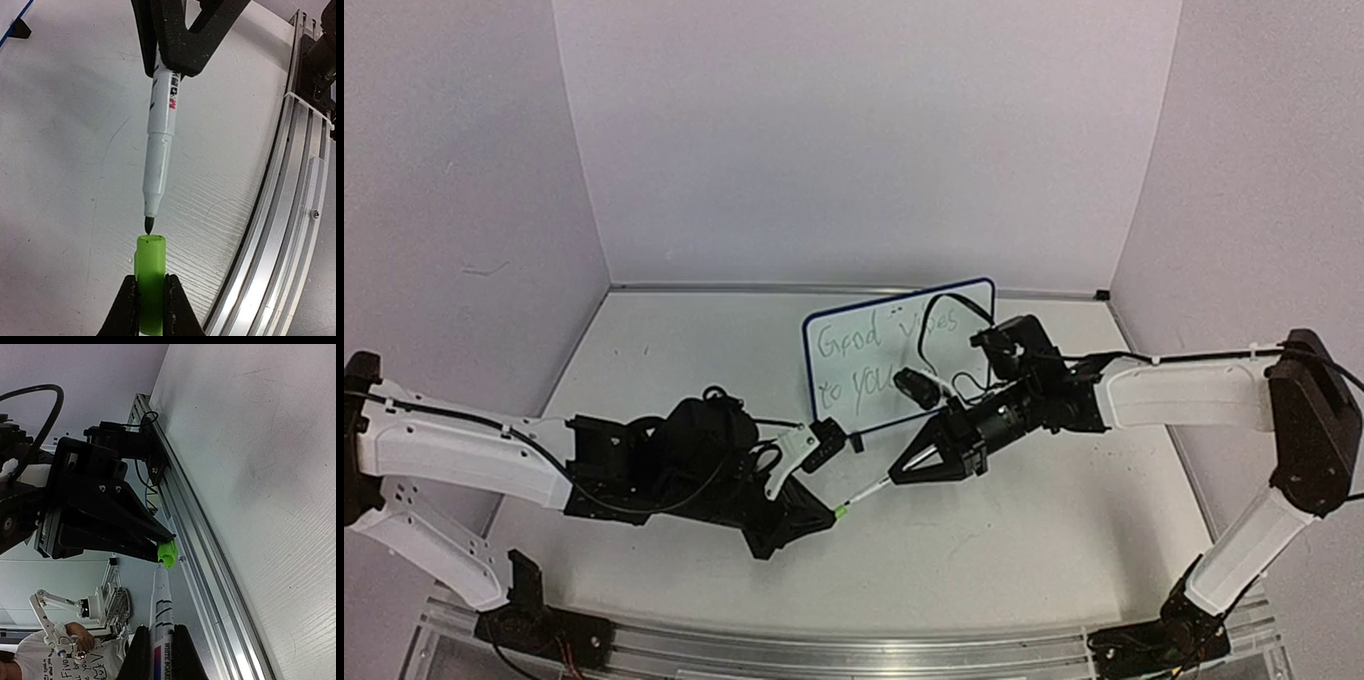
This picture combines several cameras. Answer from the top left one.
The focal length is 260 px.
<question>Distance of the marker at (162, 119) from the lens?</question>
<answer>Around 89 mm.</answer>
